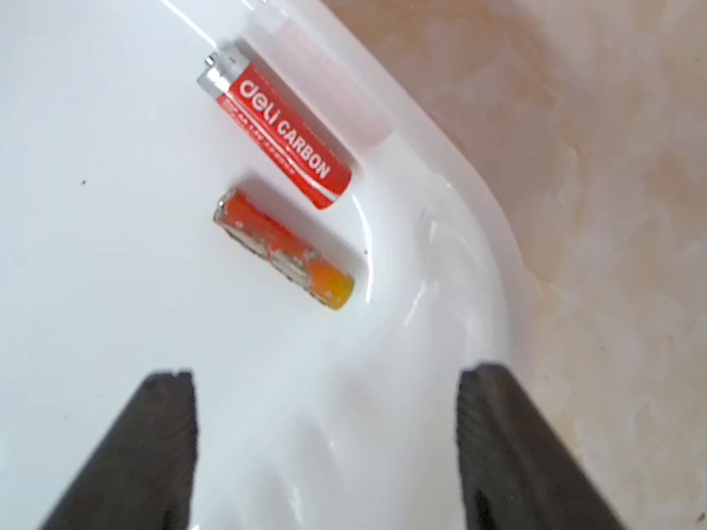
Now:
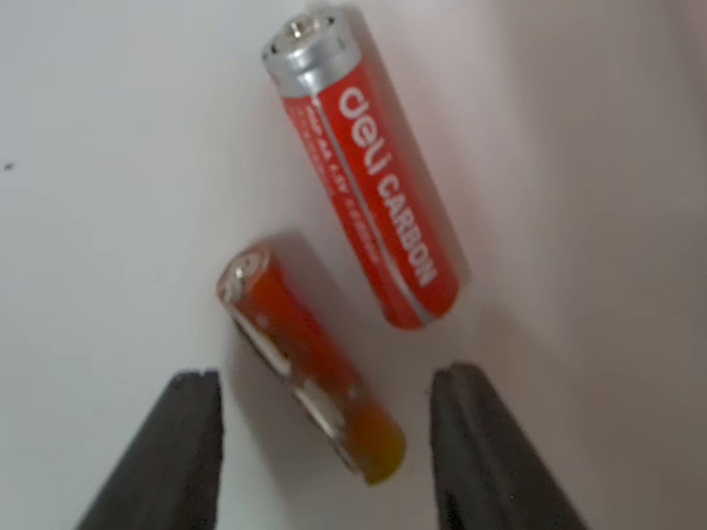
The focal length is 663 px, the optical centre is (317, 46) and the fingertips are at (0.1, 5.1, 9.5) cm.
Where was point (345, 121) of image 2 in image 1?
[247, 100]
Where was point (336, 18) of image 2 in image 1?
[230, 47]
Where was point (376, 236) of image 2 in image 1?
[287, 158]
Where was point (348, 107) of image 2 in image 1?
[246, 91]
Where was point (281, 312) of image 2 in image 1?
[249, 217]
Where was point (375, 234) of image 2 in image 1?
[286, 157]
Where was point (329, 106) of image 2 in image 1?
[236, 94]
